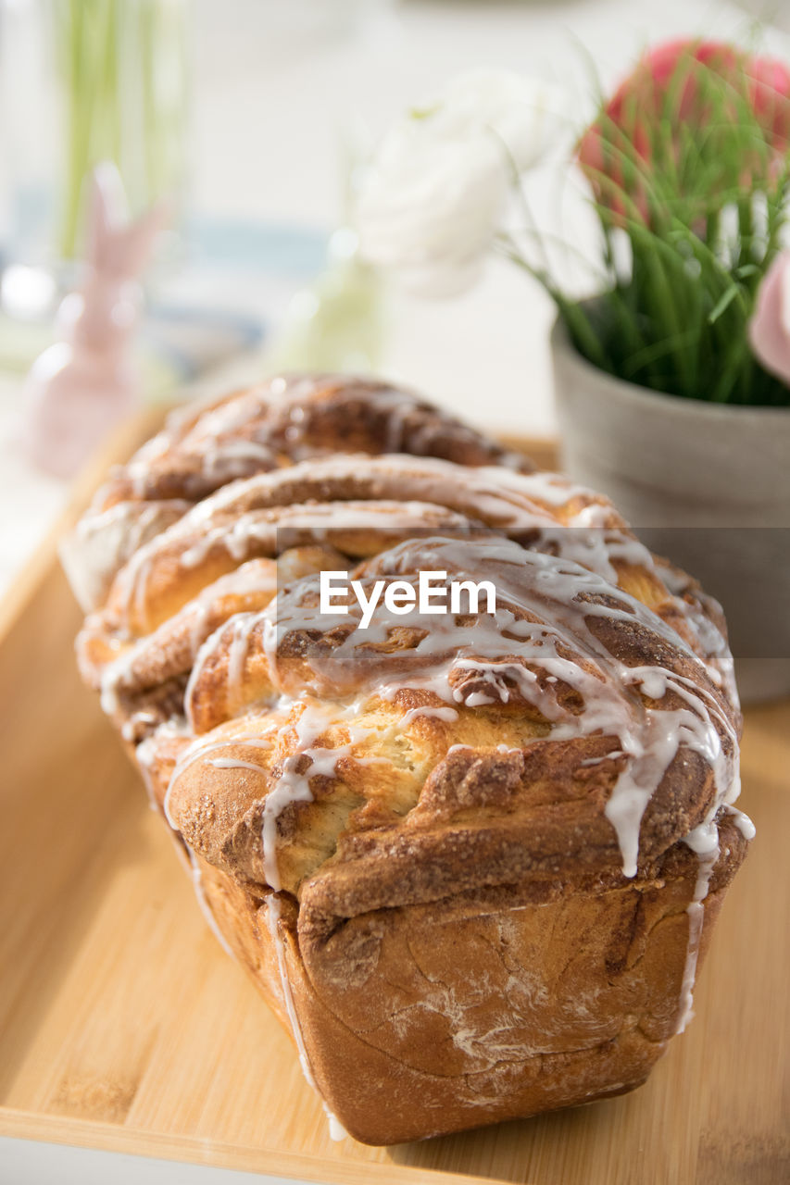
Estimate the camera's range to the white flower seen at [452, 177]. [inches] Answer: Approx. 25.4 inches.
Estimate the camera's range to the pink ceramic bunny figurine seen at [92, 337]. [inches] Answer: Approx. 33.7 inches.
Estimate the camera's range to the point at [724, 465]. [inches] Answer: Approx. 25.8 inches.
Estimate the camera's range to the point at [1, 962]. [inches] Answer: Approx. 24.3 inches.
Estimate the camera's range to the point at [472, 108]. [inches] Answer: Approx. 25.7 inches.
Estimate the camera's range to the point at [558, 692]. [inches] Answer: Approx. 20.8 inches.
